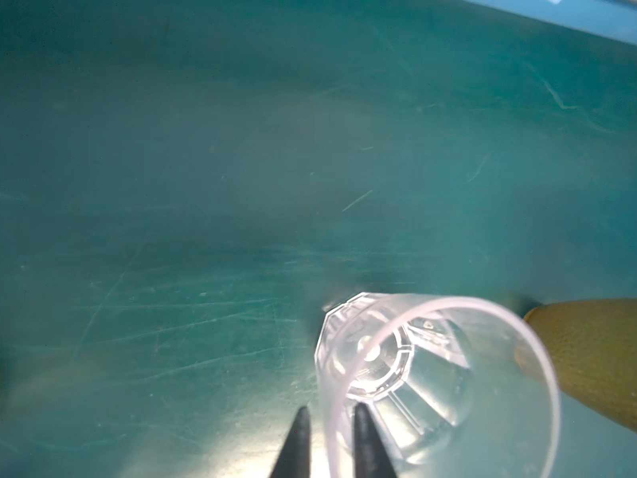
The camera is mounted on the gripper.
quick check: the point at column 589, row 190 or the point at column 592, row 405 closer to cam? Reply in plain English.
The point at column 592, row 405 is nearer.

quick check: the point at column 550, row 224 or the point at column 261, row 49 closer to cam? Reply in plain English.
The point at column 261, row 49 is nearer.

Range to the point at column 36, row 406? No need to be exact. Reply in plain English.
Its depth is about 14 centimetres.

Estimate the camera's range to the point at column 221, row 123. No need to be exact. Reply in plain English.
Somewhere near 16 centimetres.

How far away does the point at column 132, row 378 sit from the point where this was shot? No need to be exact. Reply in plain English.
I'd estimate 14 centimetres.

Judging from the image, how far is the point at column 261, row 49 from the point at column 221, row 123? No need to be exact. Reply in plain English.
I'd say 5 centimetres.

